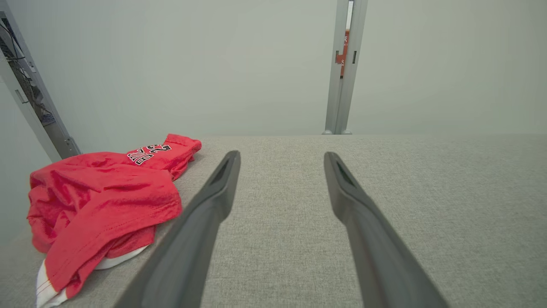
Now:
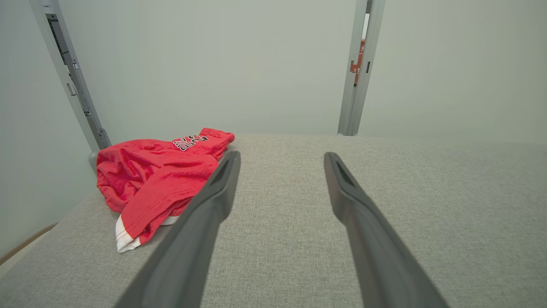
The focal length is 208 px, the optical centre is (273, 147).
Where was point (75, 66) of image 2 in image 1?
[32, 69]
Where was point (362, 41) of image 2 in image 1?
[347, 31]
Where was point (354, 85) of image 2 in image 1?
[341, 77]
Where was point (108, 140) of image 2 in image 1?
[77, 149]
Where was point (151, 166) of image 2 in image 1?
[89, 190]
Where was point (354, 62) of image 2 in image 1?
[339, 53]
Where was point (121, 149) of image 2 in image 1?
[51, 172]
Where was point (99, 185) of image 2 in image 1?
[29, 216]
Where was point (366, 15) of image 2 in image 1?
[350, 3]
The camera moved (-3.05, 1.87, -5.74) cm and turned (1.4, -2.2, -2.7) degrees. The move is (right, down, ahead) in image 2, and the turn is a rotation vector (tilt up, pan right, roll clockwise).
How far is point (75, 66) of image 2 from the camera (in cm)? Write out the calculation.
Same point in image 1: (32, 69)
Lens distortion: too large to triangulate
Depth ≈ 73.2 cm
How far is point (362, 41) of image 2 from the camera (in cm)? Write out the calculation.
Same point in image 1: (347, 31)
Lens distortion: small
Corrected for the turn = (347, 31) rotated by (-1.4, 2.2, 2.7) degrees = (360, 40)
Disparity in x = 360 - 362 = -2 px, too small to triangulate
Depth ≈ 64.6 cm
